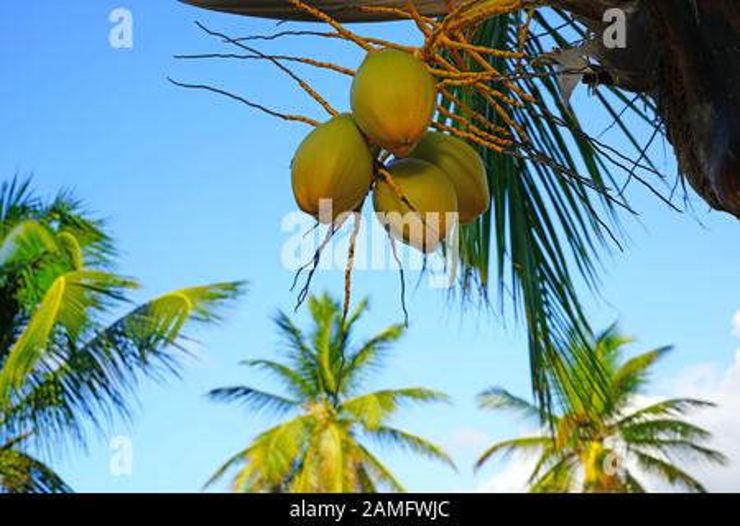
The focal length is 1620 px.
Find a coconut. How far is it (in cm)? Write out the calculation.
Pixel: (393, 99)
Opposite edges: (387, 50), (400, 156)
Span in pixels = √((400 − 387)² + (156 − 50)²) = 107 px
Real span ≈ 23.6 cm
Distance from the camera = focal length × real span / span in pixels = 1620 × 23.6 / 107 = 357.3 cm
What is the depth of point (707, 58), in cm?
391.1
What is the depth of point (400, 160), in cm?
370.6
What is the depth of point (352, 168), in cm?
357.6
